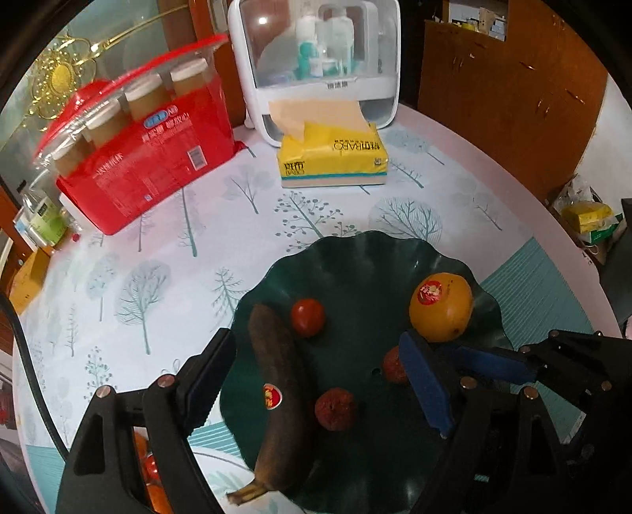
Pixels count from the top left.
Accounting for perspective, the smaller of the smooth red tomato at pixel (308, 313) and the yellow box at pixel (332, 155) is the smooth red tomato.
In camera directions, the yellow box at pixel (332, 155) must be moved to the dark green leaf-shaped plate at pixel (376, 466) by 0.025 m to the right, 0.277 m down and 0.129 m back.
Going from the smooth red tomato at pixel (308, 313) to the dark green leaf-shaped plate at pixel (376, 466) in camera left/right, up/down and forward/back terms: 0.050 m to the right, 0.112 m down and 0.052 m back.
